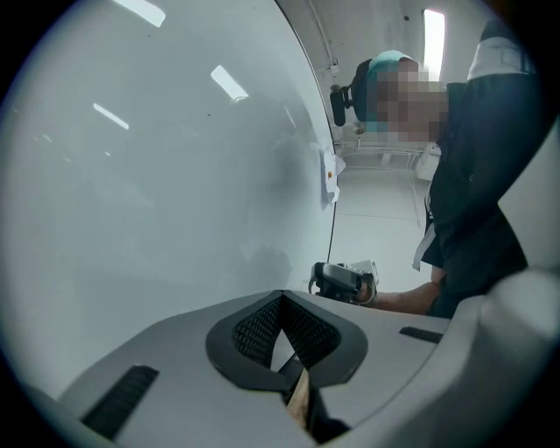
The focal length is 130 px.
distance camera to the spot at (309, 276) (meters) ... 0.34
the spot at (171, 164) depth from viewpoint (meters) ... 0.06
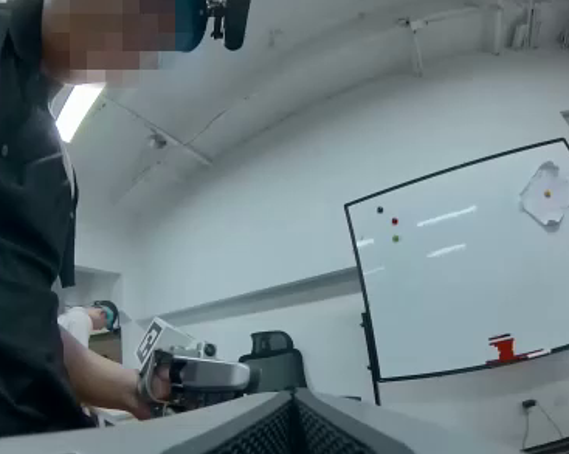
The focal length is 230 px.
distance camera to the spot at (256, 155) (meters) ... 2.33
the spot at (158, 290) depth from viewpoint (meters) ... 2.54
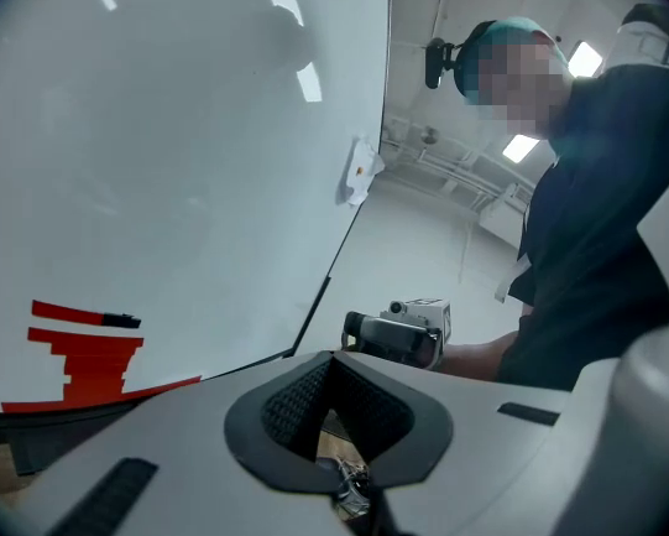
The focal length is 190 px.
distance camera to the spot at (225, 191) (meters) ... 0.17
the spot at (451, 249) depth from viewpoint (meters) ... 2.22
